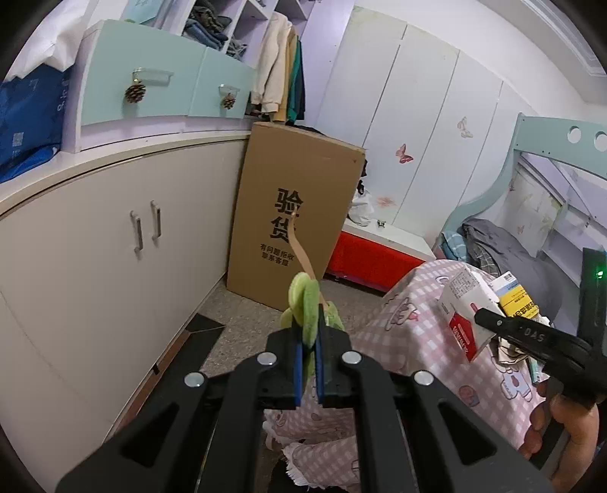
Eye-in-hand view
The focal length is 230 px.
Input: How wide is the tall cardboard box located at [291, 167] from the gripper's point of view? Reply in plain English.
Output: The true width of the tall cardboard box located at [291, 167] is 43.3cm.
